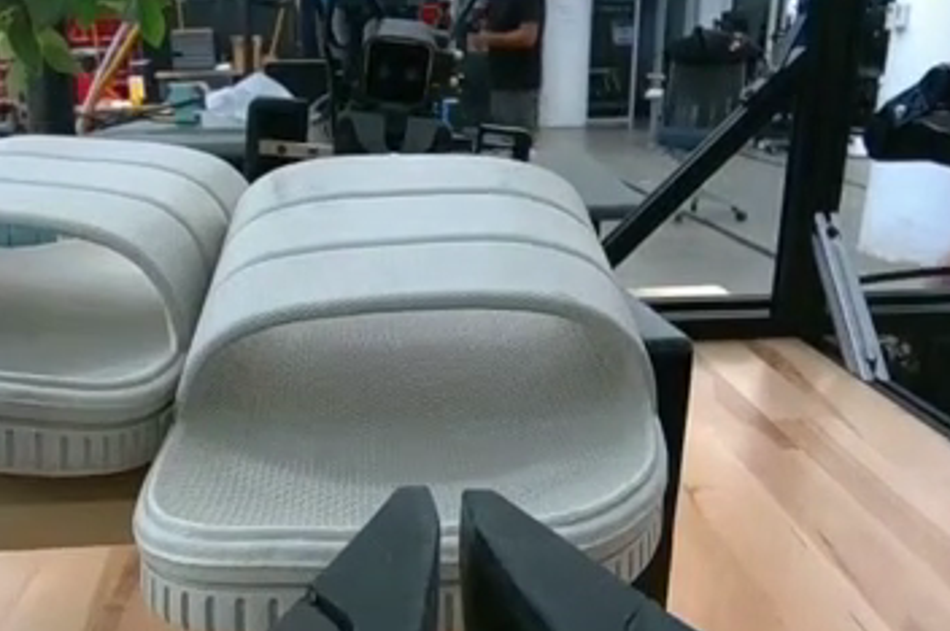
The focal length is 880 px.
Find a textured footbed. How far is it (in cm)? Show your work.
Location: (446, 400)
Endpoints: (140, 502), (654, 418)
Span in pixels = √((654 − 140)² + (502 − 418)²) = 521 px
Physical span ≈ 10.0 cm
Distance from the camera = focal length × physical span / span in pixels = 880 × 10.0 / 521 = 16.9 cm
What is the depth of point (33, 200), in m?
0.21
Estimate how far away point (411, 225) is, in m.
0.18
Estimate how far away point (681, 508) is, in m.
0.53
